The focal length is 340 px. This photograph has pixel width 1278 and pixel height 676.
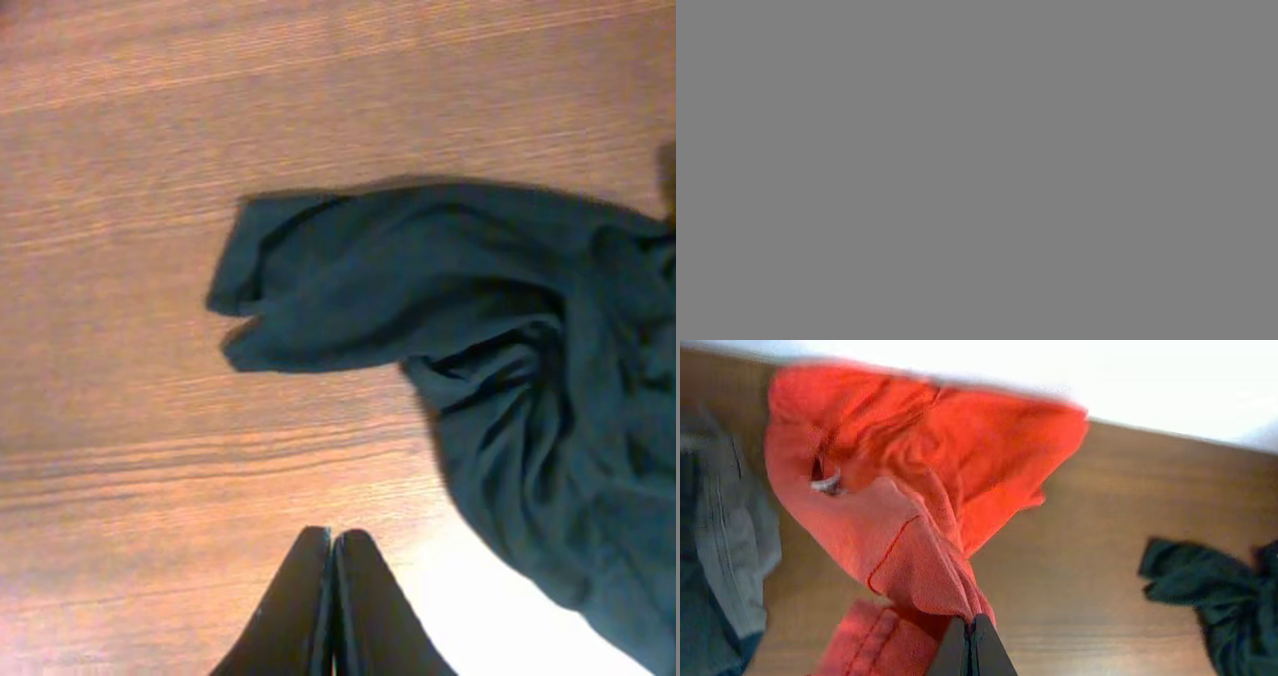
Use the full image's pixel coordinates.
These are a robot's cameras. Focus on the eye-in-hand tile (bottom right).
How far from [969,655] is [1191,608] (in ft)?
2.31

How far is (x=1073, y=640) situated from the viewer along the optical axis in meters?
0.53

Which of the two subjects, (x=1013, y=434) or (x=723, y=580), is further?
(x=1013, y=434)

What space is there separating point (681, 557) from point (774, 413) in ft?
0.74

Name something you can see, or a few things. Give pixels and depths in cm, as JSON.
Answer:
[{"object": "red shirt", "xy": [921, 482], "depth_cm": 47.5}]

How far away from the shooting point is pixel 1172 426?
70.0 centimetres

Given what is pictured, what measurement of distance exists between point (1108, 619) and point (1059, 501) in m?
0.21

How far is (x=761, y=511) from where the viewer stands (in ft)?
1.27

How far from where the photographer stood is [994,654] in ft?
0.23

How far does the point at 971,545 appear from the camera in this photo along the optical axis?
1.634ft

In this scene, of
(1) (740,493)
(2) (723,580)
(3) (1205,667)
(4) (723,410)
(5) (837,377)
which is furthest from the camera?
(3) (1205,667)

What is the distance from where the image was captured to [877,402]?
0.49m

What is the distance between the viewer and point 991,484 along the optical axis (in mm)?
529

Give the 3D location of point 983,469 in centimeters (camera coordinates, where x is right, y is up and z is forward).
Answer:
(0.7, 6.1, 53.5)

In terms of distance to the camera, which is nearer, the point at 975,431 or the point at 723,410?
the point at 723,410

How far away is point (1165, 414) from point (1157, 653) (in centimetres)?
44.4

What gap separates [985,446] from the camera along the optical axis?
0.55m

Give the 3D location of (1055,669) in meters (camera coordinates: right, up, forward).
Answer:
(0.115, -0.245, 0.506)
